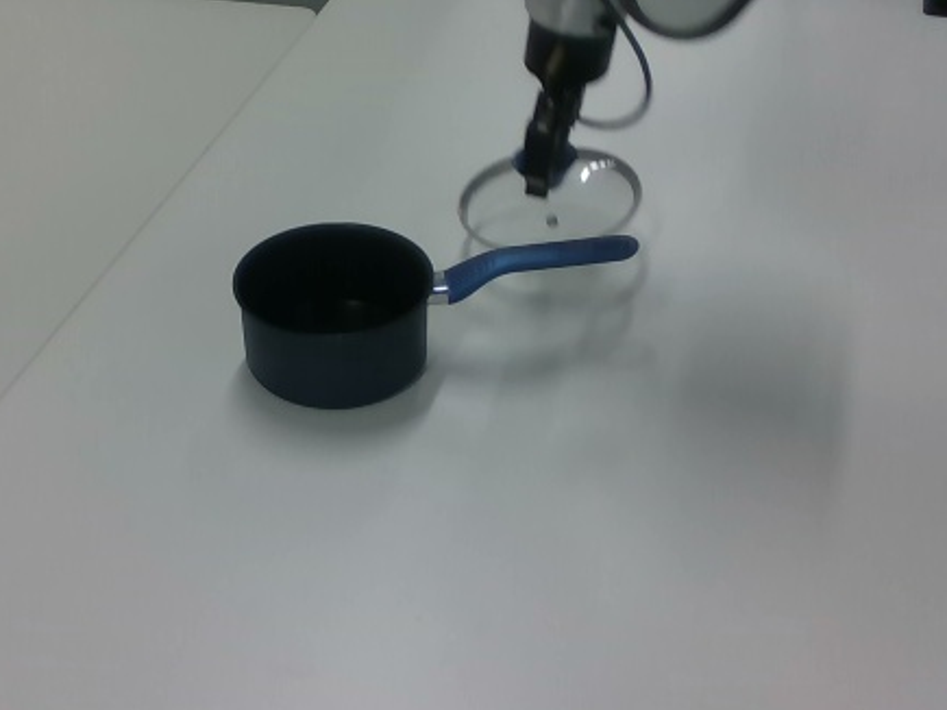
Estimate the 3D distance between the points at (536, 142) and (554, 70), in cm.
6.4
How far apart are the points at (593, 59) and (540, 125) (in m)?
0.069
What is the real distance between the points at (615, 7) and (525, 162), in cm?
15.7
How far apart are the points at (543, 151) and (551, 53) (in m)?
0.085
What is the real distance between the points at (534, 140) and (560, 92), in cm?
4.6
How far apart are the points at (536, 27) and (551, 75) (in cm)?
4.3
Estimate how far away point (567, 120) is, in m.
1.165
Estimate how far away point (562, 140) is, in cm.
117.2
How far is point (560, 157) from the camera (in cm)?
125.5
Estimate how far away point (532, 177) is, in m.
1.200
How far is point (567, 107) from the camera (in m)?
1.162
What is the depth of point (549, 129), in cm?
113.0
